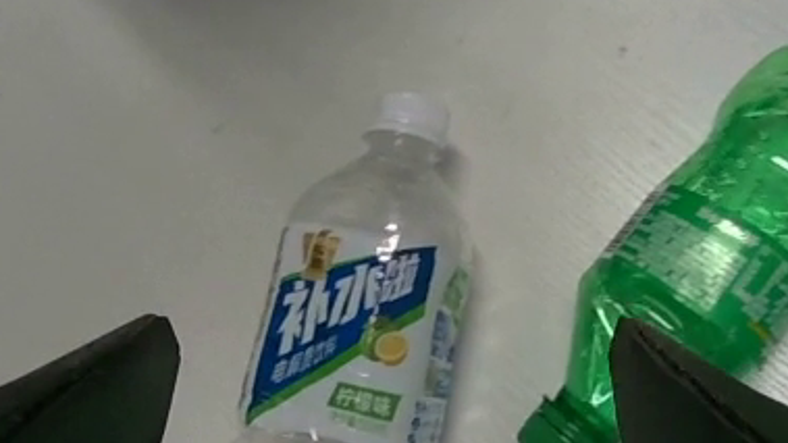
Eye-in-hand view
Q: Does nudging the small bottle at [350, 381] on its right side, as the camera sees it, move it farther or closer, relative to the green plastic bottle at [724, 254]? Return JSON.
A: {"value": "farther"}
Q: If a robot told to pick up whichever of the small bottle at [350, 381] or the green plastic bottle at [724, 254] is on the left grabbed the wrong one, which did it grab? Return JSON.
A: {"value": "the green plastic bottle"}
